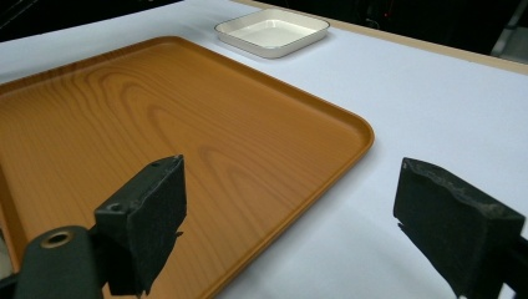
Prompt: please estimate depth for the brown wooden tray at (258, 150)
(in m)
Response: 0.243

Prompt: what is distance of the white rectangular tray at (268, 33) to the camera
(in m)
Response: 0.457

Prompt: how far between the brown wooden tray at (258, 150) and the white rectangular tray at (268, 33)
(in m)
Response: 0.291

